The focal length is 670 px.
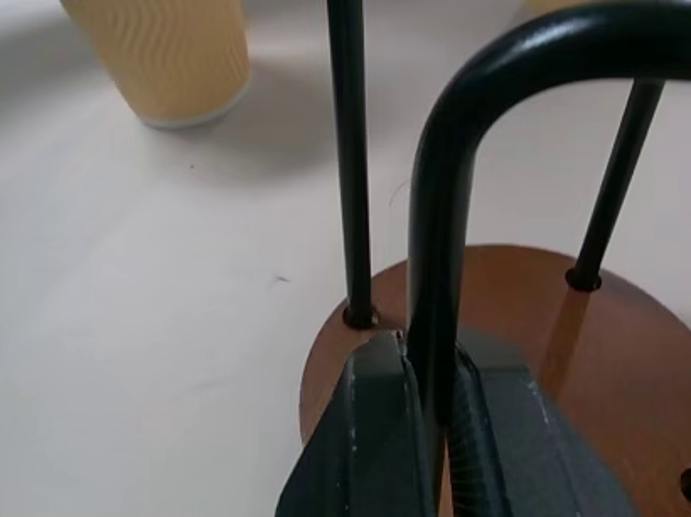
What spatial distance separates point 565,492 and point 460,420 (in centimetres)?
1.6

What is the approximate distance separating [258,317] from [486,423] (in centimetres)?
13.4

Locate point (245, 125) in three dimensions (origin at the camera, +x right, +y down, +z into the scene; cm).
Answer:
(-4.0, -5.3, 26.4)

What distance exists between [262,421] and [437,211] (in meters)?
0.122

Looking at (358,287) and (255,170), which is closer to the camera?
(358,287)

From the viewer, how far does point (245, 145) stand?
256mm

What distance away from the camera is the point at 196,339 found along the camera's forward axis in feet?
0.642

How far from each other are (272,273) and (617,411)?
10.8 centimetres

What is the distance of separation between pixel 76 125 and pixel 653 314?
22.9 cm

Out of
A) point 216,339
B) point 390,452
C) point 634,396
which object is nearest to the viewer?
point 390,452

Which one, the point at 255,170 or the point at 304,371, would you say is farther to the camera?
the point at 255,170

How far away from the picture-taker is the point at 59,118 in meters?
0.280

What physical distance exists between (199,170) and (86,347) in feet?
0.267

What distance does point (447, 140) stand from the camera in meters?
0.065

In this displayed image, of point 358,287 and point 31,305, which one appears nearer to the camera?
point 358,287

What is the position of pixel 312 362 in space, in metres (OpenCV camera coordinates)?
(-0.009, 0.028, 0.178)

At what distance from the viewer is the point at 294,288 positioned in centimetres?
20.4

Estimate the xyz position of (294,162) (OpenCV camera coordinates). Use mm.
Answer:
(-19, -35, 246)

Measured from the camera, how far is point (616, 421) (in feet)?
0.488

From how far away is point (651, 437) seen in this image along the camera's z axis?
0.473 ft

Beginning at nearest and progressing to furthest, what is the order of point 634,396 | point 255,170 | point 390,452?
point 390,452 → point 634,396 → point 255,170

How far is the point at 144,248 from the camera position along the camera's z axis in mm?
225

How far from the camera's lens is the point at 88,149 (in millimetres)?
265
